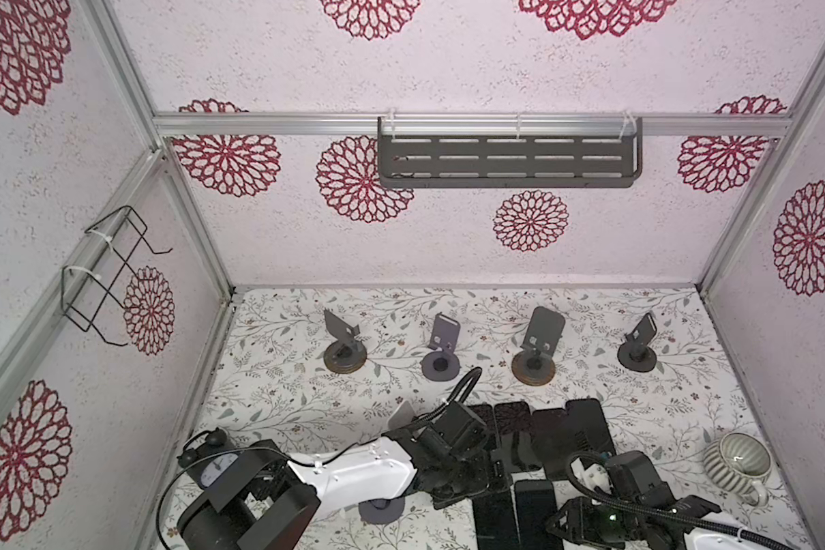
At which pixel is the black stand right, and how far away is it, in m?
(635, 354), 1.072 m
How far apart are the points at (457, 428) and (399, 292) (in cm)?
59.6
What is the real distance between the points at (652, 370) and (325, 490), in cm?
81.8
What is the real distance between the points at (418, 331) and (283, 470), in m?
0.68
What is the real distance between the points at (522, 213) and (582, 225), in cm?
14.7
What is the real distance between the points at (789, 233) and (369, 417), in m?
0.91
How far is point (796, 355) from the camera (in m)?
0.98
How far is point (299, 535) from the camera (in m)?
0.48
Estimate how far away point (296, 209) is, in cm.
111.1
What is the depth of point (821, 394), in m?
0.92
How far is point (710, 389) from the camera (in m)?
1.06
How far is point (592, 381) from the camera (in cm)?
107.3
